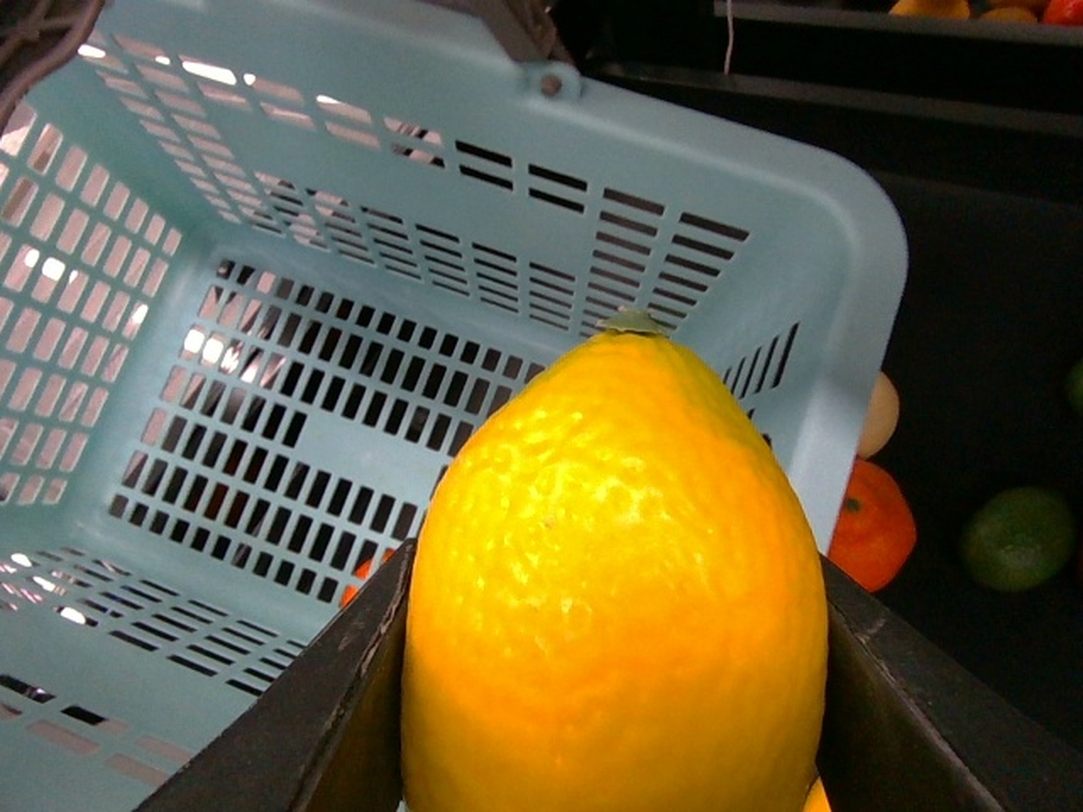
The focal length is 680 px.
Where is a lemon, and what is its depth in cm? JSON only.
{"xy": [618, 613], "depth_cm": 6.8}
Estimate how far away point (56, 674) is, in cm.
26.8
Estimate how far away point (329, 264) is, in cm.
40.5
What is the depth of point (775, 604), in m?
0.072
